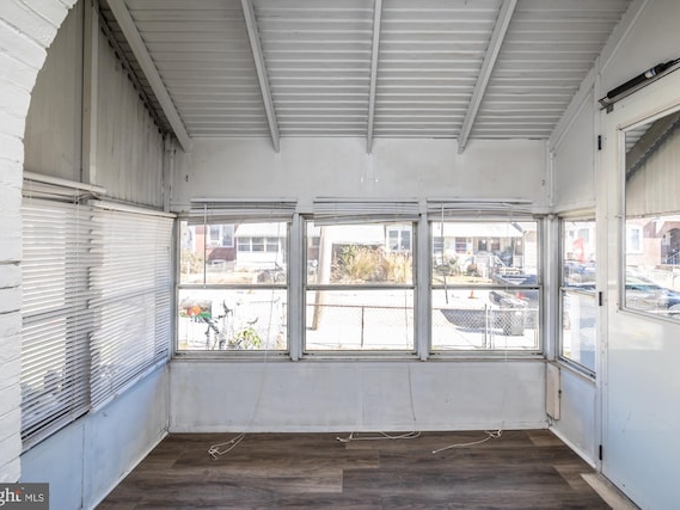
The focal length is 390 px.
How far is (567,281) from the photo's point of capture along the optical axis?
3.32 metres

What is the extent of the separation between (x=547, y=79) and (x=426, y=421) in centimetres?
290

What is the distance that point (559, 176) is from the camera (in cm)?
327

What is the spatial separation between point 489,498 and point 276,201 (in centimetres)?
270

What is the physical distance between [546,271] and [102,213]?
3499 mm

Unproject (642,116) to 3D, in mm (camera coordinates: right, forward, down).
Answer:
(1845, 2338, -846)

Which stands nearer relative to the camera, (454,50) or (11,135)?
(11,135)

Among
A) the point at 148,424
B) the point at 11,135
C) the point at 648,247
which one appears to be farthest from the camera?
the point at 148,424

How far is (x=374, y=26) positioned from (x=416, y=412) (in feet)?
9.80

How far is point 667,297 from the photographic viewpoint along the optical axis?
2195mm

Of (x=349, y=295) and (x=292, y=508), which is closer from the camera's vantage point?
(x=292, y=508)

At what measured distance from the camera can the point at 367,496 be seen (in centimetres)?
251

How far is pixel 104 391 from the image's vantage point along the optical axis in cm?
249

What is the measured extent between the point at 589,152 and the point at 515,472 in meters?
2.39

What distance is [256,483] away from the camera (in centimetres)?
266

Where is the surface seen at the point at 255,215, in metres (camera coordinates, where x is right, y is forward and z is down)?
(-0.75, 3.47, -0.35)

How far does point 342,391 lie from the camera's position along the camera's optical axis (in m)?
3.40

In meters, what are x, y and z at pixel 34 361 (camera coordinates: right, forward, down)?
(-1.52, 1.97, 0.53)

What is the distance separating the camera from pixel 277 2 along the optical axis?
242 centimetres

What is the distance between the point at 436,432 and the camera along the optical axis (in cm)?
331

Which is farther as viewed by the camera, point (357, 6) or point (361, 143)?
point (361, 143)

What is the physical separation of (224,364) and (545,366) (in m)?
2.82

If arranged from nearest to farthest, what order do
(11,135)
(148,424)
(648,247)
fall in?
1. (11,135)
2. (648,247)
3. (148,424)
